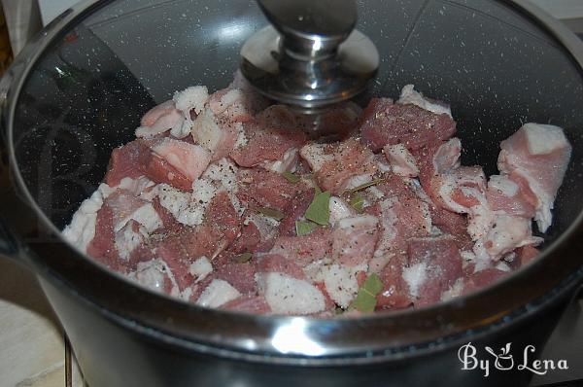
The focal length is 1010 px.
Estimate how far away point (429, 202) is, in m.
0.500
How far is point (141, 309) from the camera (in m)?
0.371
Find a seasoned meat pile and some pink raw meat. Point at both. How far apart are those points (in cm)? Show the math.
Seasoned meat pile: at (316, 203), depth ~ 49.0 cm
Pink raw meat: at (537, 163), depth ~ 48.9 cm
Difference across the image ~ 10.9 cm
Depth difference = 49.0 - 48.9 = 0.1 cm
Distance = sqrt(difference across the image**2 + depth difference**2) = sqrt(10.9**2 + 0.1**2) = 10.9 cm
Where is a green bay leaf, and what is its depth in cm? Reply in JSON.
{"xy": [367, 294], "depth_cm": 44.9}
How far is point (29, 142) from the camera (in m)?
0.459
